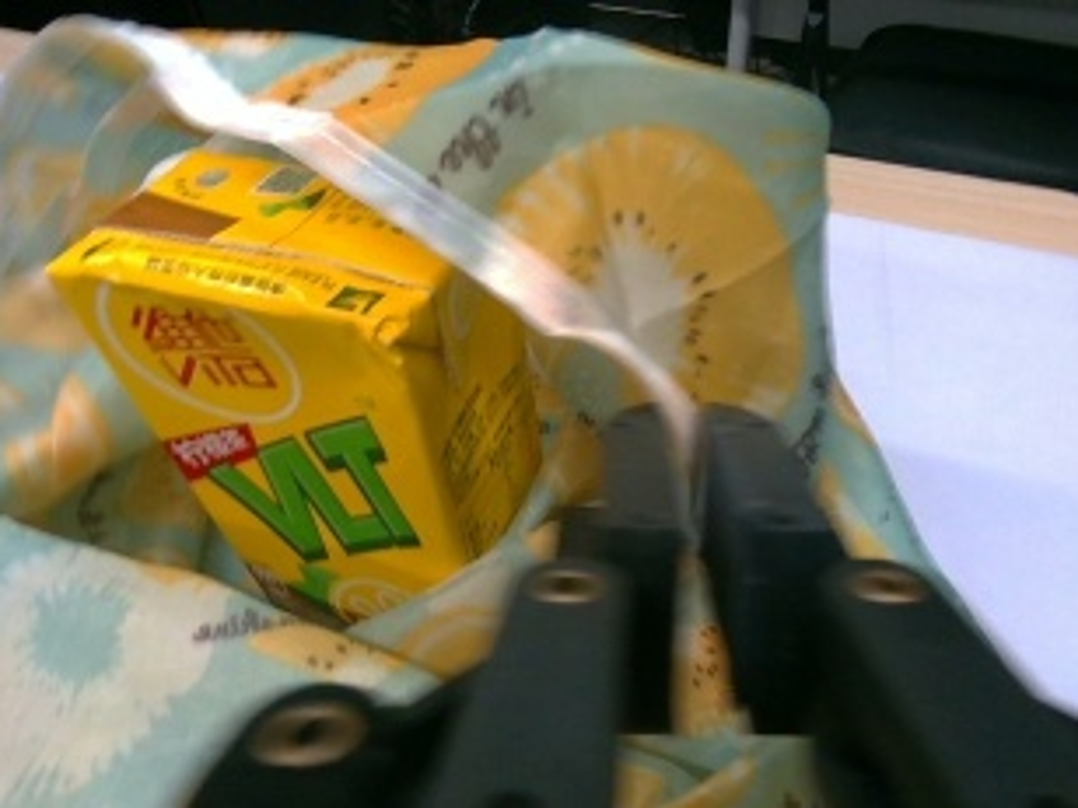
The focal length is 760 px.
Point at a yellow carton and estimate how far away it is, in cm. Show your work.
Pixel: (316, 358)
Opposite edges: (180, 161), (467, 562)
Size in the image = sqrt((467 - 180)^2 + (562 - 161)^2) = 493 px
Actual size: about 8.2 cm
Distance from the camera = focal length * actual size / size in the image = 760 * 8.2 / 493 = 12.6 cm
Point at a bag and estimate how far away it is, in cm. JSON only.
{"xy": [600, 169], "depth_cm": 10.0}
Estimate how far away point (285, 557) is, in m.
0.158
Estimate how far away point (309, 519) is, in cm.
14.6
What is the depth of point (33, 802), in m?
0.112
